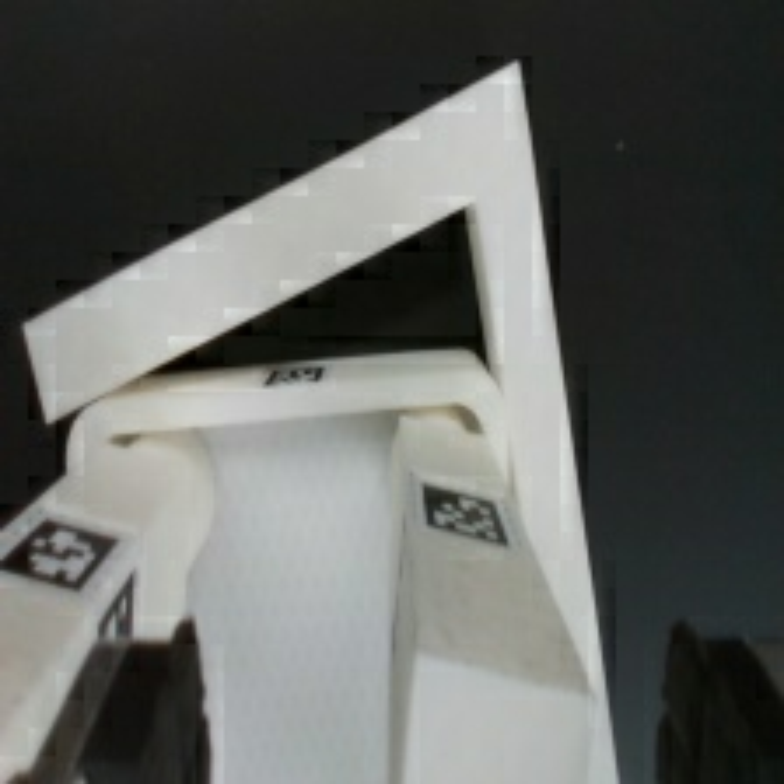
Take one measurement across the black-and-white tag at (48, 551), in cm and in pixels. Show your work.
Actual span: about 2.2 cm
Endpoints: (17, 543), (98, 565)
Span in pixels = sqrt((98 - 17)^2 + (565 - 543)^2) = 84 px
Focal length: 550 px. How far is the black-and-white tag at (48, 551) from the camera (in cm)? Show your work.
Distance = focal length * actual span / span in pixels = 550 * 2.2 / 84 = 14.4 cm
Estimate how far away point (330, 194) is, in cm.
18.1
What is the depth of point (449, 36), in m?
0.205
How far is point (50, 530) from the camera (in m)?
0.152
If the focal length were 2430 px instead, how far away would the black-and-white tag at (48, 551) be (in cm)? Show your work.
Distance = focal length * actual span / span in pixels = 2430 * 2.2 / 84 = 63.6 cm
